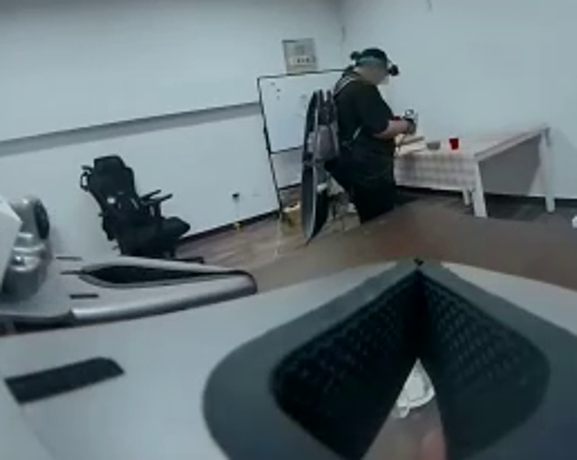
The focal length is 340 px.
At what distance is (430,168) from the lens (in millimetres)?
2205

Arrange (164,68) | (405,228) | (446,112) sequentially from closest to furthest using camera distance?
(405,228) → (446,112) → (164,68)

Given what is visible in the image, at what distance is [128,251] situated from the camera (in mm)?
3212

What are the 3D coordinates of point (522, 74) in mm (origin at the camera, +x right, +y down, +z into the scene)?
(1924, -1219, 2157)

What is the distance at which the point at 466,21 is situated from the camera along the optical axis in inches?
96.64

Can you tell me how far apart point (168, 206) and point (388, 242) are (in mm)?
3928

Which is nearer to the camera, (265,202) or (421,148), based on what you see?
(421,148)

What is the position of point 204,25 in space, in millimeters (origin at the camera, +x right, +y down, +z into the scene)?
(-1239, -2467, 3975)

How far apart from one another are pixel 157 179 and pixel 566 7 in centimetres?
467.9

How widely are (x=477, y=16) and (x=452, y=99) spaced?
931mm

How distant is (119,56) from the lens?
148.71 inches

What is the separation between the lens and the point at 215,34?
159.59 inches

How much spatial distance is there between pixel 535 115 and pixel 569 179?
64.3 centimetres

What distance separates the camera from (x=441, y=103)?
10.493 feet

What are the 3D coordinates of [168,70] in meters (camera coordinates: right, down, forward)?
(-1.574, -1.817, 4.012)

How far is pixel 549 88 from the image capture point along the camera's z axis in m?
1.976

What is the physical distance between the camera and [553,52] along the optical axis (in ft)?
5.924

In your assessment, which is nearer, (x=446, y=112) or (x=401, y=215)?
(x=401, y=215)

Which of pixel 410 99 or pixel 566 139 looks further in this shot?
pixel 410 99

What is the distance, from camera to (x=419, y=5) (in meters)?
2.928

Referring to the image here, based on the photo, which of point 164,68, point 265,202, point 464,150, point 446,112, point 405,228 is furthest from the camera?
point 265,202

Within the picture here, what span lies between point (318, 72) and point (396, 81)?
1.165 m

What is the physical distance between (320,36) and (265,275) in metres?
4.594
